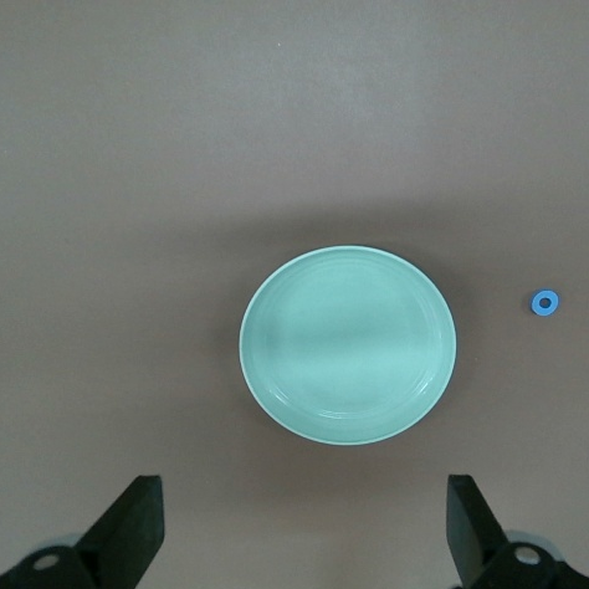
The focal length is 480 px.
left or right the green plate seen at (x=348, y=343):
right
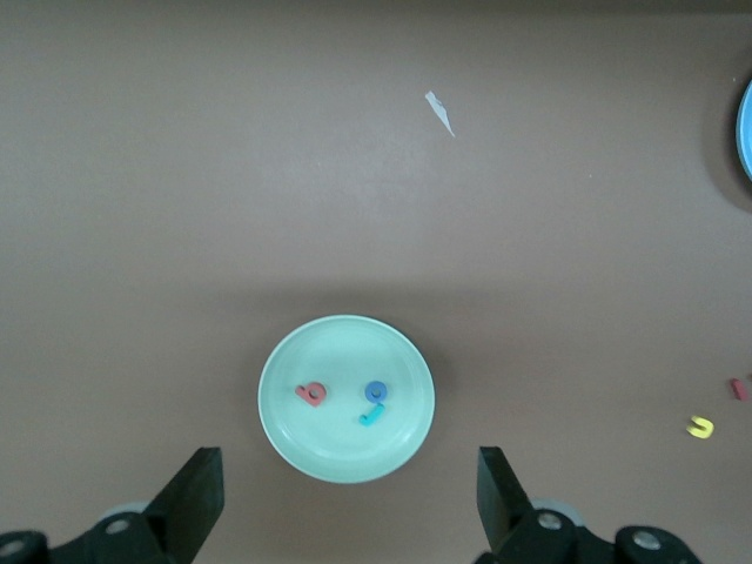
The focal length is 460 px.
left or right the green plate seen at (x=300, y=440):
left
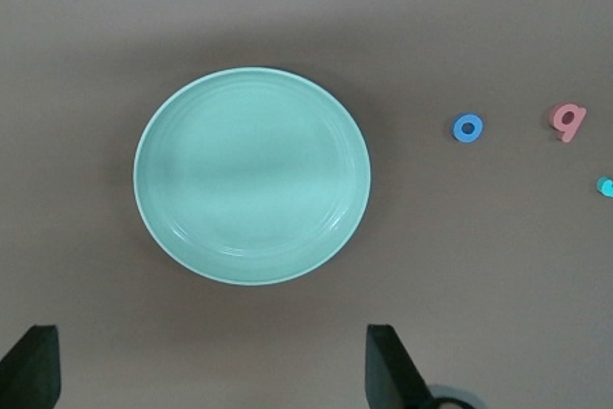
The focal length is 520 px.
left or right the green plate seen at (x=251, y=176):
right
